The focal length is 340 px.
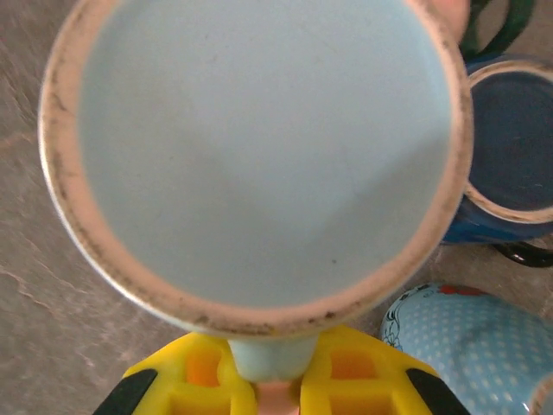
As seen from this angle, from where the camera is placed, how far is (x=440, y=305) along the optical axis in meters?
0.177

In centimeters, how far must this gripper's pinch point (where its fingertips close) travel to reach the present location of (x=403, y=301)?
13.8

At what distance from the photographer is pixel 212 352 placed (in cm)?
7.0

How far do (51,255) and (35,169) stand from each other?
57 millimetres

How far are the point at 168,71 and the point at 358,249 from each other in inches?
1.56

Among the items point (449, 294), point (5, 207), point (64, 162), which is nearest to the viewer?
point (64, 162)

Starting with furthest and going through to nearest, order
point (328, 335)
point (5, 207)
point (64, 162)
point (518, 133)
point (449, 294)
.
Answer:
1. point (5, 207)
2. point (449, 294)
3. point (518, 133)
4. point (328, 335)
5. point (64, 162)

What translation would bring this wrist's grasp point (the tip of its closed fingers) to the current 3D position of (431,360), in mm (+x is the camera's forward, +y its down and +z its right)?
(64, 38, 71)

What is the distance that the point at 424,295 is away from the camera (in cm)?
19.6

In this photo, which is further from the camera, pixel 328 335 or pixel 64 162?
pixel 328 335

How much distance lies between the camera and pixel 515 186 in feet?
0.455

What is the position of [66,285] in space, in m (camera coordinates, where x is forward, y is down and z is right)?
(0.210, 0.051, -0.133)

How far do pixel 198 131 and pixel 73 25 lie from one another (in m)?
0.023

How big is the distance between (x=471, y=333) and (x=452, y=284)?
0.216ft

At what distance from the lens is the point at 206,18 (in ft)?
0.172

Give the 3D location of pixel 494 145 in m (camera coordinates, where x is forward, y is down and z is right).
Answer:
(0.140, -0.025, 0.090)

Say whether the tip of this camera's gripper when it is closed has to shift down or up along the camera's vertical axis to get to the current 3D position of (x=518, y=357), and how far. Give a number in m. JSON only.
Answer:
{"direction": "down", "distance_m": 0.022}

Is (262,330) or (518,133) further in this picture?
(518,133)

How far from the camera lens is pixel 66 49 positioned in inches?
1.88

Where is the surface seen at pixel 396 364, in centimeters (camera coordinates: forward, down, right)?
(6.5, 3.1, 2.2)

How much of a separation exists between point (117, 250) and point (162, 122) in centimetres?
2.0

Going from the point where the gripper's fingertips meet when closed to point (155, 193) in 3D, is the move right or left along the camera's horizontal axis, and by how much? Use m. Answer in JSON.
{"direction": "left", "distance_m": 0.018}

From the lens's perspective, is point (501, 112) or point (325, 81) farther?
point (501, 112)

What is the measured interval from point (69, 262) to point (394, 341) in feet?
0.665

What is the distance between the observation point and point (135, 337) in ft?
0.682

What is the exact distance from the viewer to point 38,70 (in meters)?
0.224

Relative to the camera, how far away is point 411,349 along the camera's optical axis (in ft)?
0.567
